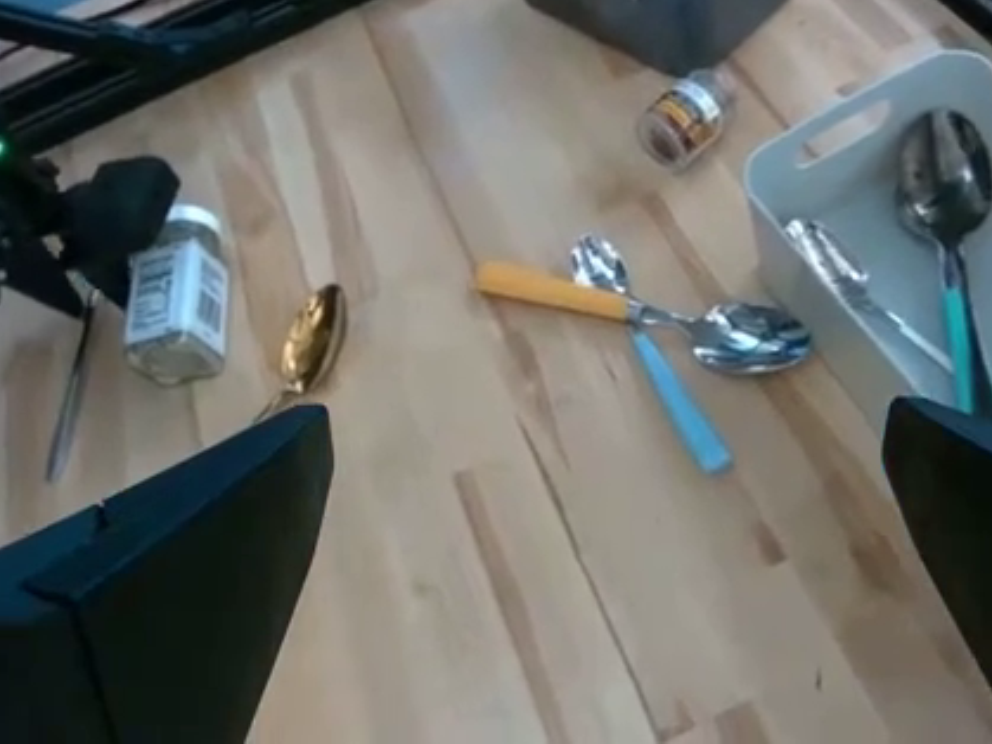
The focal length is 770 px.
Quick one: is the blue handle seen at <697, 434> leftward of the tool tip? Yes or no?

no

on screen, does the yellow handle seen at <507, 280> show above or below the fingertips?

above

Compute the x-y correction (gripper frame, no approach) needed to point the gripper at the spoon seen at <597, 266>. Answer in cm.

1.2 cm right and 7.3 cm down

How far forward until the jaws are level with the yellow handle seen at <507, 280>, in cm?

32.8 cm

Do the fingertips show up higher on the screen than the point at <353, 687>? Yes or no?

yes

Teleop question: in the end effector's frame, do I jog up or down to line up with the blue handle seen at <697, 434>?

down

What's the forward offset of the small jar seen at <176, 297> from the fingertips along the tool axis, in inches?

13.0 in

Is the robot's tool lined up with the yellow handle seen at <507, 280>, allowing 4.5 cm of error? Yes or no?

no

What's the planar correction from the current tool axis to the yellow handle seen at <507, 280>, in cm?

3.9 cm left and 8.4 cm down

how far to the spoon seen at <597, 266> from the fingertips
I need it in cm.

32.9 cm

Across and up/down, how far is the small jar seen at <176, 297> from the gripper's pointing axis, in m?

0.235 m left and 0.095 m down

